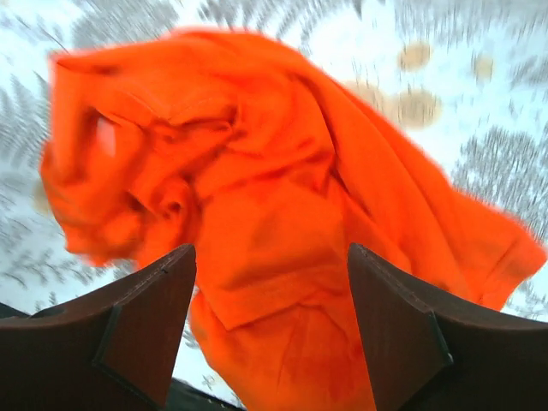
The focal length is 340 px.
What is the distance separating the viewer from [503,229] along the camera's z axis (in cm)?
19.7

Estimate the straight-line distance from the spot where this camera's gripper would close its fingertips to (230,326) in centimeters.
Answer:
8.4

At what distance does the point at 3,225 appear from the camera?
33.3 cm

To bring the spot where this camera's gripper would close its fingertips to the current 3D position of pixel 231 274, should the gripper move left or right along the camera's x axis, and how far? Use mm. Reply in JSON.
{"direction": "left", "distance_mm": 25}

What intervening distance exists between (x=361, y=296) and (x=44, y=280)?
1.023 feet

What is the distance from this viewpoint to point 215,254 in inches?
8.60

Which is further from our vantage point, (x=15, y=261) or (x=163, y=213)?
(x=15, y=261)

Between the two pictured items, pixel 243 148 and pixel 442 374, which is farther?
pixel 243 148

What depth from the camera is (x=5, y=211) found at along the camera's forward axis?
0.334 metres

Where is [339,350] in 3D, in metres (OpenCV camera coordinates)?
(0.038, 0.083, 0.198)

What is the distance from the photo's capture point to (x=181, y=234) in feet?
0.779

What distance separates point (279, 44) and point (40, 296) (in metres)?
0.309

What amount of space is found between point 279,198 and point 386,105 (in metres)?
0.105

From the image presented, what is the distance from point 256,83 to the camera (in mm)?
217

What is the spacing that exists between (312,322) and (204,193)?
0.355 feet

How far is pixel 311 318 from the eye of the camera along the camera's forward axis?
0.680 ft

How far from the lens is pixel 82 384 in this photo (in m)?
0.065

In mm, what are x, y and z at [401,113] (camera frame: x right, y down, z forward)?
(89, -67, 236)

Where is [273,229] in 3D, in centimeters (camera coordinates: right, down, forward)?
(0.0, 1.3, 20.9)

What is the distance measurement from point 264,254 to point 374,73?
0.504ft

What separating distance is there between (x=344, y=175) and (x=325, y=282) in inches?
2.77

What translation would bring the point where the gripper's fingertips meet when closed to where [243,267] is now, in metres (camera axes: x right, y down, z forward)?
(-0.018, 0.017, 0.059)

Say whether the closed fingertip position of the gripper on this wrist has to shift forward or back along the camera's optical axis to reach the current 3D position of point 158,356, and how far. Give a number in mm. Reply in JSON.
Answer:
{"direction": "back", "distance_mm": 47}

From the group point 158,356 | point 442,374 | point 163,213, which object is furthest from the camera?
point 163,213

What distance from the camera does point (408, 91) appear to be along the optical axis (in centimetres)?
23.6

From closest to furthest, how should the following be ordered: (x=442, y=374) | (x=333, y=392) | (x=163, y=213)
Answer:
(x=442, y=374), (x=333, y=392), (x=163, y=213)
